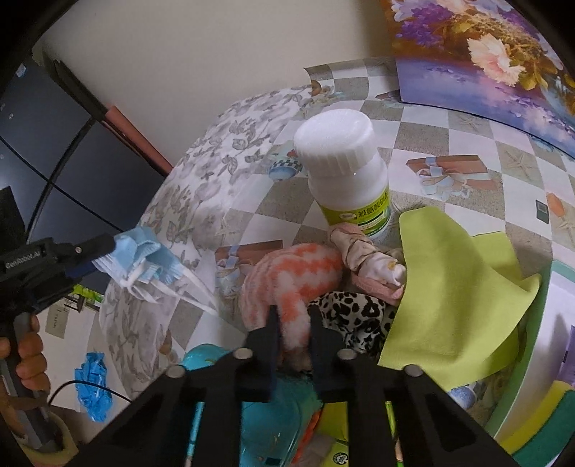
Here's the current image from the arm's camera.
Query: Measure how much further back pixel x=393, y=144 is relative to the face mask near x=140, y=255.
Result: 7.2 centimetres.
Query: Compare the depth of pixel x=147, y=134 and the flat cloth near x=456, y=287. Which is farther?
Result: Pixel x=147, y=134.
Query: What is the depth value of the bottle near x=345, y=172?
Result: 11.5 centimetres.
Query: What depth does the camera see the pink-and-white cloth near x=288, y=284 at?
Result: 12.7 centimetres.
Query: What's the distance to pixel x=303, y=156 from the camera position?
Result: 11.7 centimetres.
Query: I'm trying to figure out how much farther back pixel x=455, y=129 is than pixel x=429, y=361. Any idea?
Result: 9.2 centimetres.
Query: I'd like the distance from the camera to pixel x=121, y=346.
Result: 28.3 centimetres.
